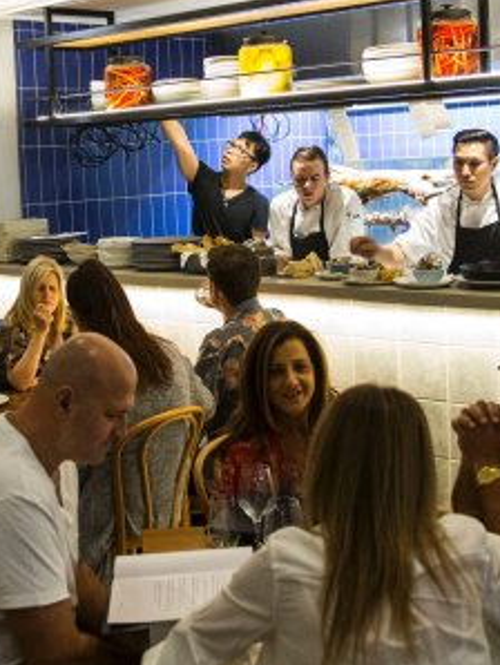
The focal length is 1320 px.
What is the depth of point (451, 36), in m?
4.45
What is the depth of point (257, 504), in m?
2.77
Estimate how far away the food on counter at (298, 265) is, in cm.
534.0
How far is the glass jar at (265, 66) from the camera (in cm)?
505.1
